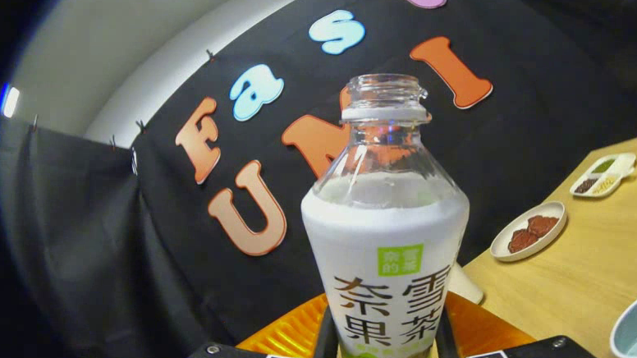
| real distance the surface at (x=583, y=267) to the uncapped bottle at (x=385, y=257) | 33.8 cm |
| the surface at (x=487, y=187) observed depth | 60.6 cm |
| real distance the surface at (x=487, y=187) to the surface at (x=375, y=342) | 66.8 cm |
| the surface at (x=164, y=117) behind the surface at (x=578, y=225) (depth) | 83.5 cm |
| the uncapped bottle at (x=385, y=257) depth (from camera) | 7.3 cm |
| the surface at (x=409, y=103) ↔ the surface at (x=164, y=117) distance | 133.1 cm |
| camera depth of the surface at (x=409, y=103) | 8.1 cm |
